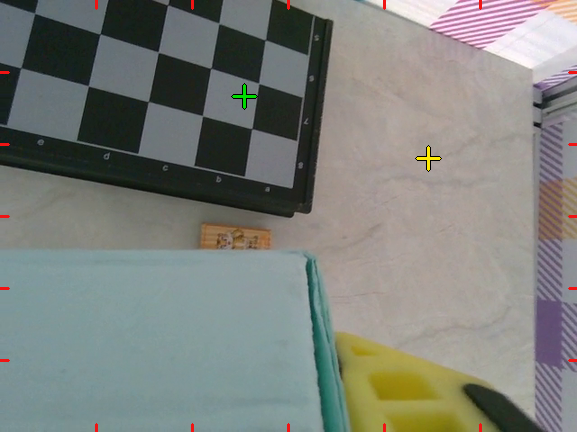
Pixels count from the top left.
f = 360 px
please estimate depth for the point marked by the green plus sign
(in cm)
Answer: From the lens, the point marked by the green plus sign is about 28.5 centimetres away.
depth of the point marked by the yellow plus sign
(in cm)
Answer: Relative to the camera, the point marked by the yellow plus sign sits at a depth of 40.2 centimetres.
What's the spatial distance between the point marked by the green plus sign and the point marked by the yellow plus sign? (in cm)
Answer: The real-world distance between the point marked by the green plus sign and the point marked by the yellow plus sign is approximately 23.1 centimetres.
